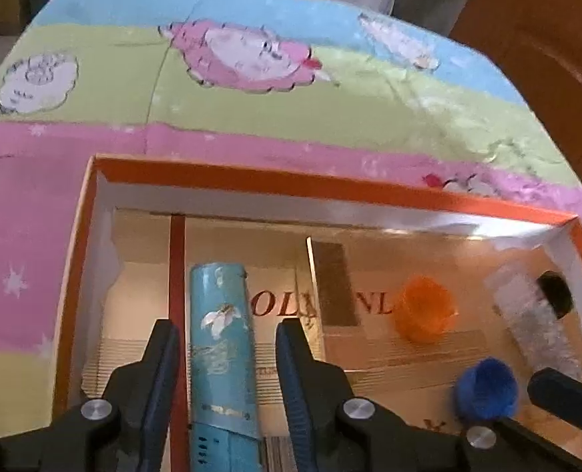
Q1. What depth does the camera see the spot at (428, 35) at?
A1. 45.1 cm

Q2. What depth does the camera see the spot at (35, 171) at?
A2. 16.6 cm

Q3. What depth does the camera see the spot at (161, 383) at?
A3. 8.8 cm

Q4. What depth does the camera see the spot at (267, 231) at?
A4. 18.4 cm

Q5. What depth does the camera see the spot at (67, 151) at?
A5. 18.0 cm

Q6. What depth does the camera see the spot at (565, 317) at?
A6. 21.8 cm

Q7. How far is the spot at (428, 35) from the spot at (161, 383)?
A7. 50.5 cm

